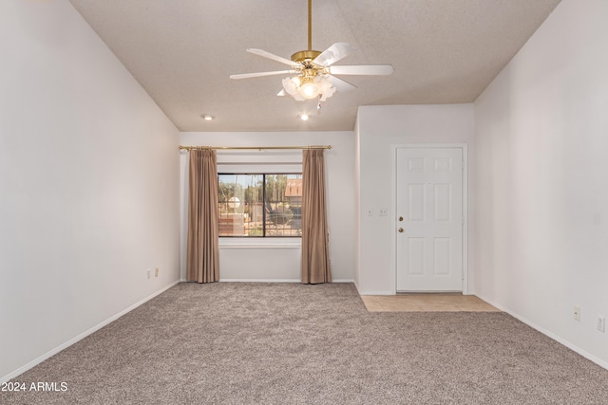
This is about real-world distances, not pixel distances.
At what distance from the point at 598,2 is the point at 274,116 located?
12.5 ft

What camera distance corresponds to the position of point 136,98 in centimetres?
463

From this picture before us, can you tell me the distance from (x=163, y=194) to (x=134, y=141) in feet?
3.63

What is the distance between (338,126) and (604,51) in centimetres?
361

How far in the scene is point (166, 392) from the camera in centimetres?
238

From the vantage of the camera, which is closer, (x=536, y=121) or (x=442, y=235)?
(x=536, y=121)

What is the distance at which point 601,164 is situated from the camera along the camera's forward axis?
114 inches

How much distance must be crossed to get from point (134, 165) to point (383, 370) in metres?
3.50

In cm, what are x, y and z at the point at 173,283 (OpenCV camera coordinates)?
(-195, 120, 587)

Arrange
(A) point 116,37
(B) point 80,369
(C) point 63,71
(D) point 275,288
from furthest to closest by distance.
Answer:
1. (D) point 275,288
2. (A) point 116,37
3. (C) point 63,71
4. (B) point 80,369

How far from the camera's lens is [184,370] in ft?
8.90

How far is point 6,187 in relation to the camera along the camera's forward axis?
263cm

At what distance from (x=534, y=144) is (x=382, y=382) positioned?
2.74 meters

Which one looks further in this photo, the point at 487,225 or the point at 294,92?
the point at 487,225

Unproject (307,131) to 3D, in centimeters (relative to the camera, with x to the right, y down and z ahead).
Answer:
(5, -114, 629)

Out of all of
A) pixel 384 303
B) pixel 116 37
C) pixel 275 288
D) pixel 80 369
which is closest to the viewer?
pixel 80 369

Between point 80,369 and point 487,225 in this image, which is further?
point 487,225

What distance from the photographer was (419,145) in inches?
207

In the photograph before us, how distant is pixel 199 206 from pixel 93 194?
2412mm

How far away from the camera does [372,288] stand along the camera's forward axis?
17.2ft

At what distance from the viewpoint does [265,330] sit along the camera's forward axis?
3662 mm

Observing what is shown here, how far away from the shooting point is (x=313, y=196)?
6.08 meters

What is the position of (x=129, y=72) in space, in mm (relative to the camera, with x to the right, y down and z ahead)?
(-1969, -1470, 4441)
